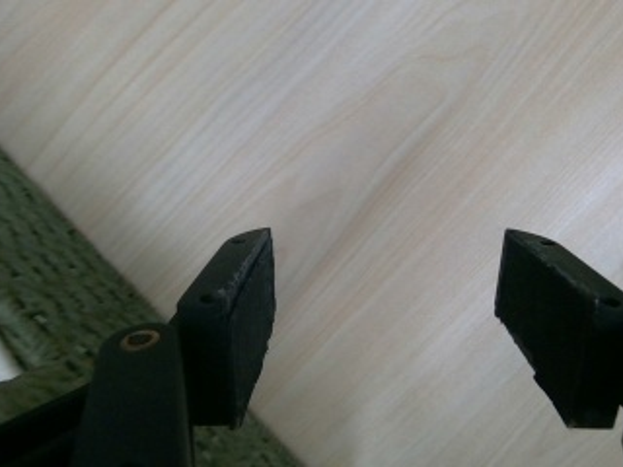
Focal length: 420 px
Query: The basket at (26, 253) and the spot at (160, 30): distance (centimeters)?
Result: about 12.8 centimeters
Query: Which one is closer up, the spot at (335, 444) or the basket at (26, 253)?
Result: the basket at (26, 253)
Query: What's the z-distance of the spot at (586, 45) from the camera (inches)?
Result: about 7.9 inches
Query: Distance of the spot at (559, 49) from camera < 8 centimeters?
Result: nope
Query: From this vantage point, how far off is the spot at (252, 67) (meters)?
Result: about 0.222 meters
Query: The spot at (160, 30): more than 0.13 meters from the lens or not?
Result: yep
